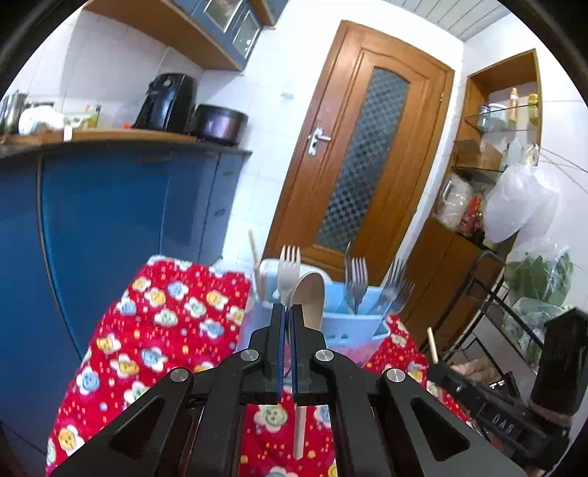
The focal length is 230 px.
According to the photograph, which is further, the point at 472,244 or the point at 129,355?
the point at 472,244

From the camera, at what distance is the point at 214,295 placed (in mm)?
389

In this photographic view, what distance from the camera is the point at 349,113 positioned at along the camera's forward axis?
115.0cm

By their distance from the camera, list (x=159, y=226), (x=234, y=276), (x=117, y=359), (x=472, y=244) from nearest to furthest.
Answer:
(x=117, y=359)
(x=234, y=276)
(x=159, y=226)
(x=472, y=244)

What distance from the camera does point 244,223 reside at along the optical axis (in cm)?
151.3

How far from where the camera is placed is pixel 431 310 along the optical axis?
915mm

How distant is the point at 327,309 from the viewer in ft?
0.962

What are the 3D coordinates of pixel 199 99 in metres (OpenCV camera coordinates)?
(-0.614, -1.038, 1.211)

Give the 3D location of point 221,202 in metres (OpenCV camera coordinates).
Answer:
(-0.391, -0.281, 1.247)

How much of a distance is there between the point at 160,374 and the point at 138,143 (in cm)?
52.5

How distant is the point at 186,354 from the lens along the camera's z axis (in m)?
0.263

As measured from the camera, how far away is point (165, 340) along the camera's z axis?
0.871 ft

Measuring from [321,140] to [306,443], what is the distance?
1.378 meters

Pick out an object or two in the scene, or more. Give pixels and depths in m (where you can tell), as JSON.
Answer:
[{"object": "air fryer", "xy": [167, 102], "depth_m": 0.662}, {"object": "brown door", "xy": [367, 147], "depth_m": 1.226}, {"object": "wooden spoon", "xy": [310, 299], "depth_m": 0.128}, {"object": "black wire rack", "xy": [488, 312]}, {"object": "pot", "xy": [220, 123], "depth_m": 0.997}]

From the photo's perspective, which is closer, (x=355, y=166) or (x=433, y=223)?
(x=433, y=223)

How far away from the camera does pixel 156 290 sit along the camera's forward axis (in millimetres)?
346

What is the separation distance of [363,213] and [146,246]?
4.000ft

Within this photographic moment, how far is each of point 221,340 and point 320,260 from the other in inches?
49.26
